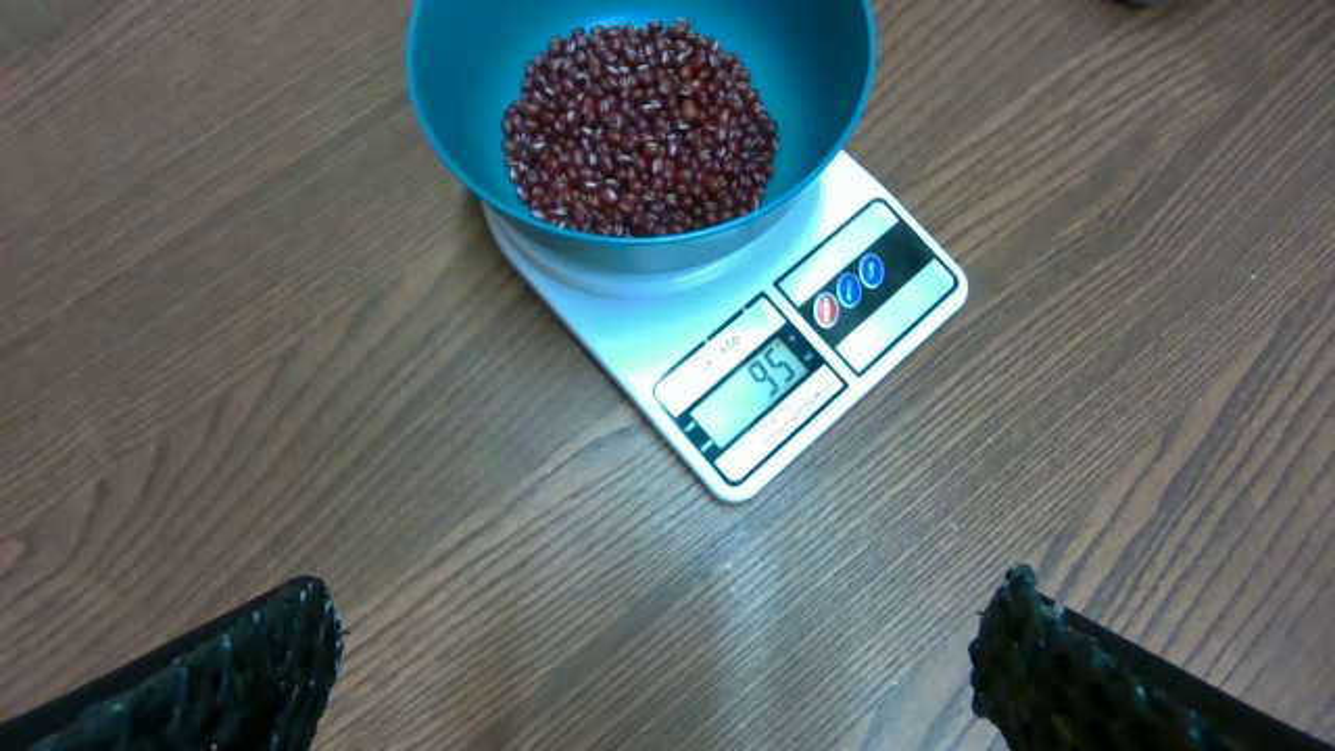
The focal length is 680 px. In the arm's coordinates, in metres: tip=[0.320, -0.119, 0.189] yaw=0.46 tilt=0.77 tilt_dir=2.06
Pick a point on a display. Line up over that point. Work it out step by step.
Display: pixel (777, 370)
Spot straight below the gripper: (677, 606)
Error right in the image ≈ 0.042 m
Error up in the image ≈ 0.096 m
Image right, in the arm's axes = (cos(yaw), sin(yaw)) = (cos(0.46), sin(0.46)) = (0.896, 0.444)
Image up, in the arm's axes = (-sin(yaw), cos(yaw)) = (-0.444, 0.896)
Move = error right * image right + error up * image up = 0.042 * (0.896, 0.444) + 0.096 * (-0.444, 0.896) = (-0.005, 0.105) m
Target = tip + move = (0.320, -0.119) + (-0.005, 0.105) = (0.315, -0.014) m
Length of the move = sqrt((-0.005)^2 + 0.105^2) = 0.105 m
Lined up before moving (within 0.02 m)? 0.105 >= 0.02, so no
